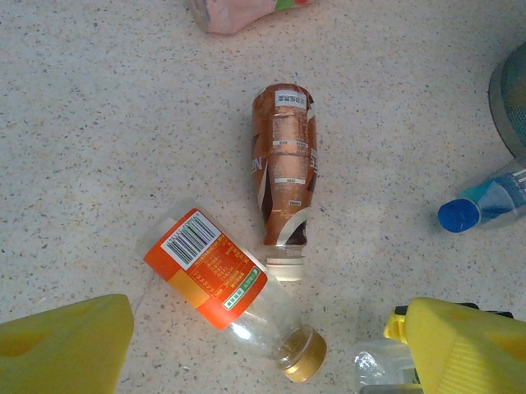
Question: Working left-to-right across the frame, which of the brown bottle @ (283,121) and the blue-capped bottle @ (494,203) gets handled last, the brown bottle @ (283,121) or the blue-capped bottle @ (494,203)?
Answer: The blue-capped bottle.

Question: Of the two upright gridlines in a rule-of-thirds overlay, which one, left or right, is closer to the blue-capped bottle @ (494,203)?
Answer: Right.

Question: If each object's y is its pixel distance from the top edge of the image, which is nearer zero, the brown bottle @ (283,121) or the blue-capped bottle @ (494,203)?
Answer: The brown bottle.

